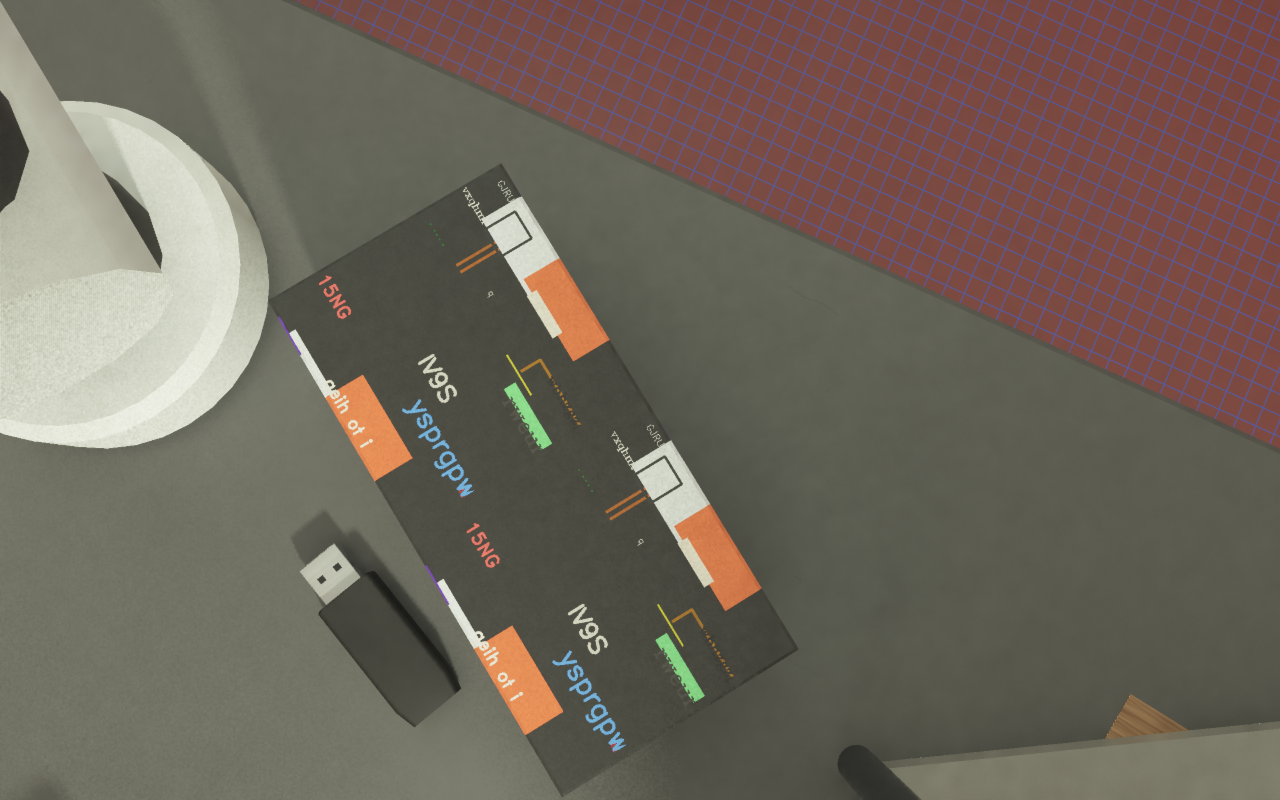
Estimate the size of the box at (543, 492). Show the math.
Actual size ≈ 12.3 cm
Edges: (388, 230), (680, 723)
Size in the image = sqrt((680 - 388)^2 + (723 - 230)^2) = 573 px
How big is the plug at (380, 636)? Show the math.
Actual size ≈ 5.2 cm
Edges: (317, 556), (437, 708)
Size in the image = sqrt((437 - 317)^2 + (708 - 556)^2) = 194 px
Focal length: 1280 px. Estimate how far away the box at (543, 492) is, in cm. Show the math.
Distance = focal length * actual size / size in the image = 1280 * 12.3 / 573 = 27.5 cm
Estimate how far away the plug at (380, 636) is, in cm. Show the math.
Distance = focal length * actual size / size in the image = 1280 * 5.2 / 194 = 34.3 cm
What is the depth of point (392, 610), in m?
0.341
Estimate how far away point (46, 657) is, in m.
0.348
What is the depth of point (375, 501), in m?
0.353
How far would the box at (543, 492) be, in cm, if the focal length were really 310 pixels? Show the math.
Distance = focal length * actual size / size in the image = 310 * 12.3 / 573 = 6.7 cm
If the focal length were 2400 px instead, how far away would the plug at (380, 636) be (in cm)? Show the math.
Distance = focal length * actual size / size in the image = 2400 * 5.2 / 194 = 64.3 cm
